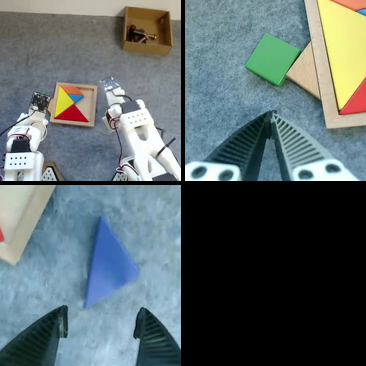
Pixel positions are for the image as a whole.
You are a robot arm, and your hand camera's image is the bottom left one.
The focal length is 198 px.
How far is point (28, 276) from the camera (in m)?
0.148
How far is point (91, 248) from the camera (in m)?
0.142
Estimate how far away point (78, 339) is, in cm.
16.3
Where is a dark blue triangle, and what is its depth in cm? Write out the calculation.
Position in the image: (109, 264)
Opposite edges: (90, 261), (139, 270)
Size in pixels = √((139 - 90)² + (270 - 261)²) = 50 px
Physical size ≈ 3.6 cm
Distance from the camera = focal length · physical size / size in pixels = 198 · 3.6 / 50 = 14.3 cm
